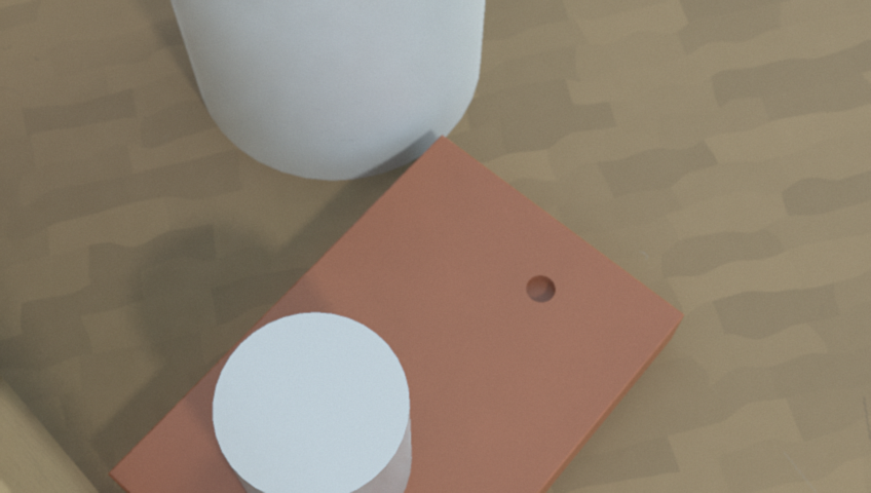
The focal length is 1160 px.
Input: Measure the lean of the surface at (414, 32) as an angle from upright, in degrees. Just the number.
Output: 0
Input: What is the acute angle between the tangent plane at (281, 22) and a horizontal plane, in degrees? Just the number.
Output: 90
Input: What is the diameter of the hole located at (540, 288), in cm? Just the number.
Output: 0.7
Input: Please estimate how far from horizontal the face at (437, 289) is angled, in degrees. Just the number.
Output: 0
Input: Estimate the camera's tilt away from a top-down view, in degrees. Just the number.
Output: 25
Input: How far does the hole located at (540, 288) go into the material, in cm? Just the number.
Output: 0.4
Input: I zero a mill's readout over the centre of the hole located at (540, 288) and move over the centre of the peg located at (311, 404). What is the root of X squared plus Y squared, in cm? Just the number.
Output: 6.6
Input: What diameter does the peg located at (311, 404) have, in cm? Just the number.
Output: 3.9
